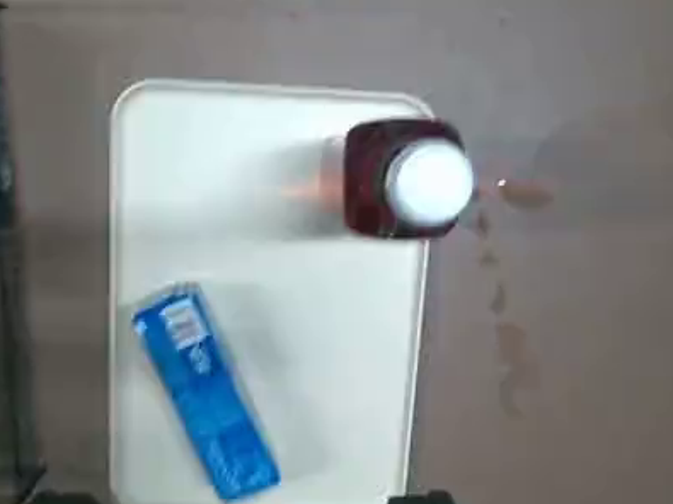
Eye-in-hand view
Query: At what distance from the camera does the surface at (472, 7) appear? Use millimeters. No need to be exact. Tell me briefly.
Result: Relative to the camera, the surface at (472, 7) sits at a depth of 559 mm.
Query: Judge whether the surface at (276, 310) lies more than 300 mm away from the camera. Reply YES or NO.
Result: YES
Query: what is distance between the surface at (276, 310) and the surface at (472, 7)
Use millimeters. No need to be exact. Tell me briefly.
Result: The surface at (276, 310) and the surface at (472, 7) are 297 mm apart.
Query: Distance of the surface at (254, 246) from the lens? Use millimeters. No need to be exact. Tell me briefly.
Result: The surface at (254, 246) appears at a camera distance of 561 mm.
